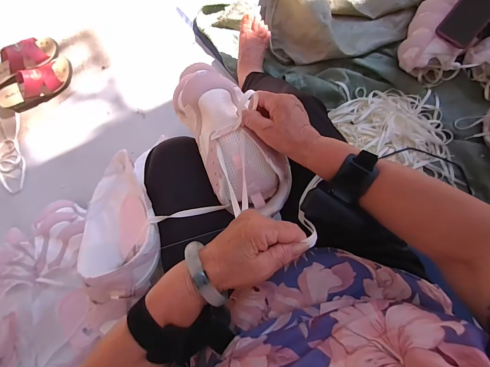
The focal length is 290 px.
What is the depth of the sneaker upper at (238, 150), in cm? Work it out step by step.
Opposite edges: (195, 63), (271, 216)
Real span ≈ 23.0 cm
Span in the image = √((271 - 195)² + (216 - 63)²) = 171 px
Depth = focal length · real span / span in the image = 290 · 23.0 / 171 = 39.0 cm
